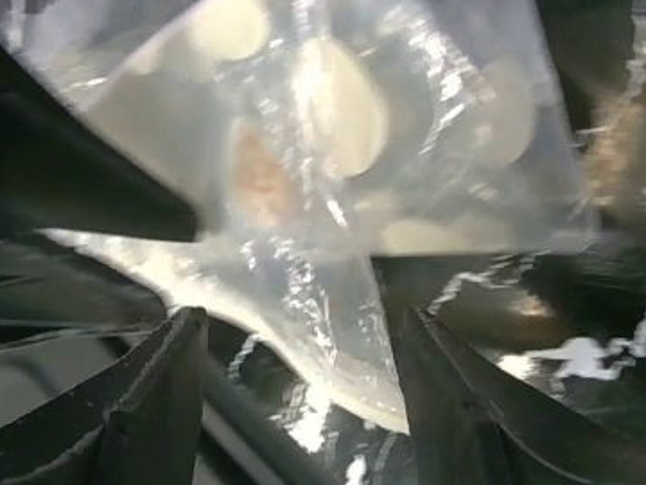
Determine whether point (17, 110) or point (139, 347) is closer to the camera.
point (139, 347)
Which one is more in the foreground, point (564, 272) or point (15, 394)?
point (564, 272)
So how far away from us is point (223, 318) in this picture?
10 inches
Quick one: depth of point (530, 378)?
7 inches
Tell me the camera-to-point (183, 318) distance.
5 inches
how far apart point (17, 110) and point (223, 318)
4 inches
